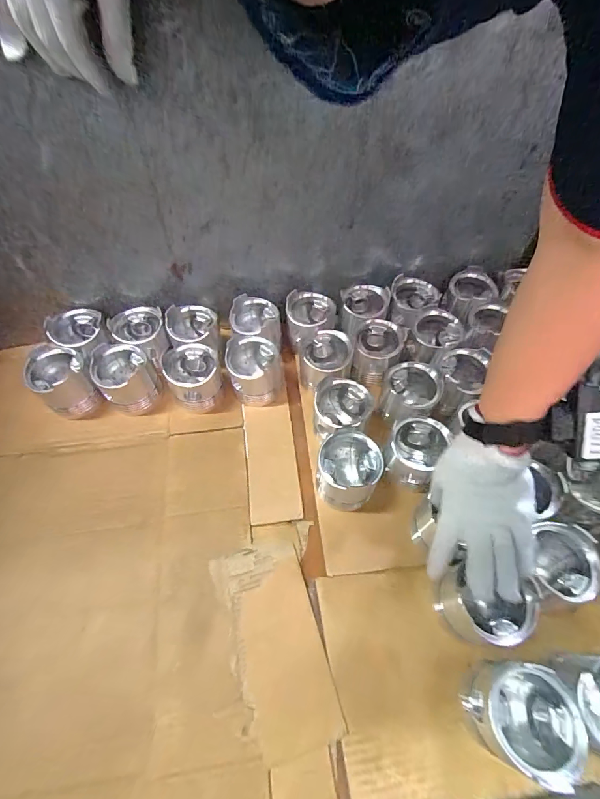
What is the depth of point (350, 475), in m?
0.467
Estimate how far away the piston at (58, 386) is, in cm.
58.3
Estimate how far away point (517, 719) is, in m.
0.322
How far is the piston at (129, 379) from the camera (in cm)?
59.1
